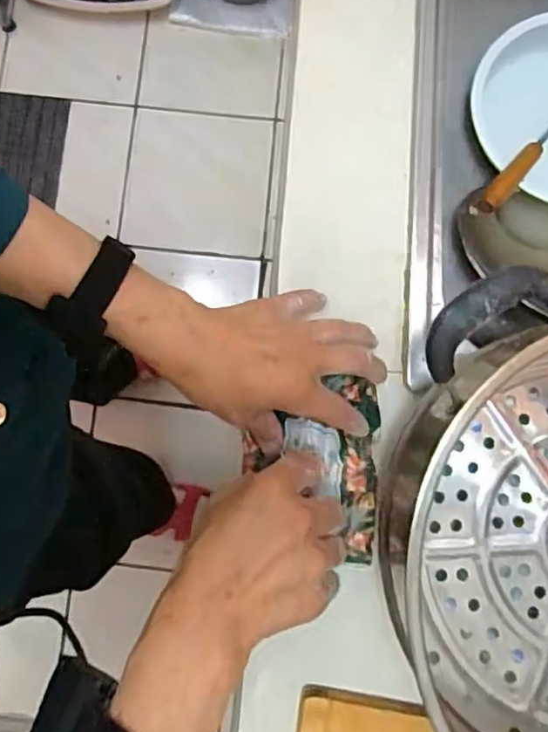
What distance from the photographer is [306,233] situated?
1.711ft

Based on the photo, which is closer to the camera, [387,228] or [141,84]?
[387,228]

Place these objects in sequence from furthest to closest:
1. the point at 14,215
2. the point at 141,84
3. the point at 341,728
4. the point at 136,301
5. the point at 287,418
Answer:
the point at 141,84 → the point at 341,728 → the point at 287,418 → the point at 136,301 → the point at 14,215

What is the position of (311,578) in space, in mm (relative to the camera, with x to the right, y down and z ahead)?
(18, 108, 377)

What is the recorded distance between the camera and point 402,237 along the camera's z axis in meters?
0.512

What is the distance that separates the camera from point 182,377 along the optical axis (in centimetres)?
37.7

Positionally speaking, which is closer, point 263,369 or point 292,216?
point 263,369

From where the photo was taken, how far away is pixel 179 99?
48.49 inches

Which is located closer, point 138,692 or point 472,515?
point 138,692

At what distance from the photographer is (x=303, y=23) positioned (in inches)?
18.88

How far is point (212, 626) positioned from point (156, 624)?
1.16 inches

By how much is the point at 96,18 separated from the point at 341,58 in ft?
3.168

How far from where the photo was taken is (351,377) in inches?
17.74

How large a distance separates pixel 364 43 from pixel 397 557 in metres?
0.395

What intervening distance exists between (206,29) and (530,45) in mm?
818

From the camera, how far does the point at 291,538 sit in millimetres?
377

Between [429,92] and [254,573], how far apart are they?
0.399 meters

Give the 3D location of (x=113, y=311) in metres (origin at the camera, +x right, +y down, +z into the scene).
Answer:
(-0.093, -0.035, 0.347)

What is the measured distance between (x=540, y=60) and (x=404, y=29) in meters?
0.282

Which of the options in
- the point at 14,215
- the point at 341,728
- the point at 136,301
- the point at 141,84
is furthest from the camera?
the point at 141,84

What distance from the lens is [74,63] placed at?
1254 mm

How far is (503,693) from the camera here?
1.532 feet

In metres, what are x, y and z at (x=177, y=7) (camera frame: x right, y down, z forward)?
(-0.211, -0.791, 1.189)
